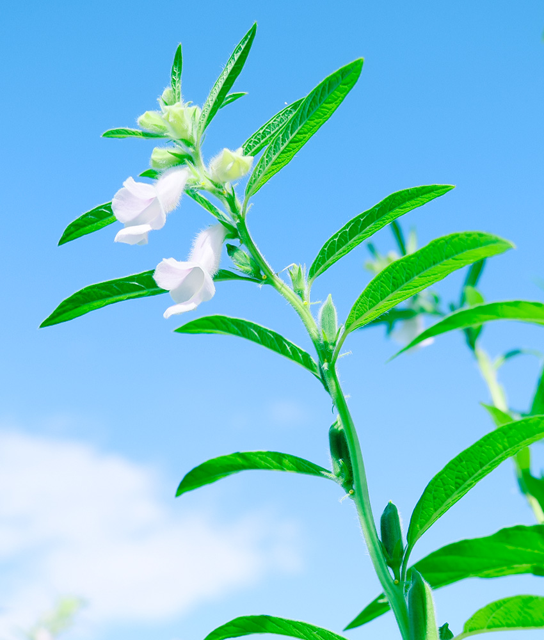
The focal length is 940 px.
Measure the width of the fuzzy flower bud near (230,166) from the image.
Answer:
1.0 cm
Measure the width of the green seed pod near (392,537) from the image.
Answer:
0.6 cm
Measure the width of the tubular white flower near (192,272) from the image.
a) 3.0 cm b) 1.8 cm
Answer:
b)
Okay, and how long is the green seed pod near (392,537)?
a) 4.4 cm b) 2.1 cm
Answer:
b)
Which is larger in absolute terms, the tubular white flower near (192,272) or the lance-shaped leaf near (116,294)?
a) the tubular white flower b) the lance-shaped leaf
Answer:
b)
